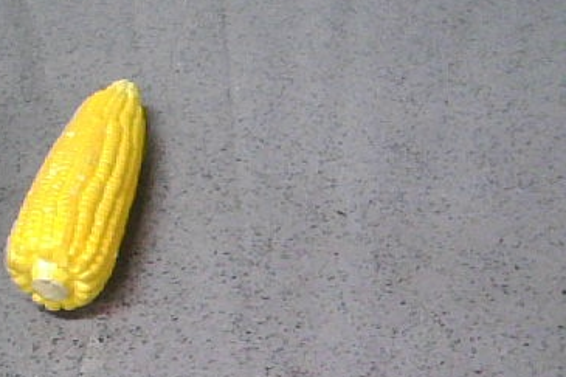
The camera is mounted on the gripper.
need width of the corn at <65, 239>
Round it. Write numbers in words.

five centimetres

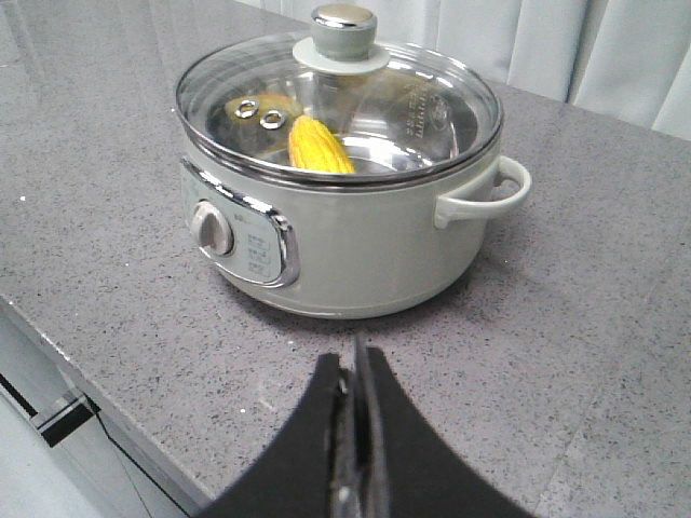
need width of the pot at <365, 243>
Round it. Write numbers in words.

twenty-four centimetres

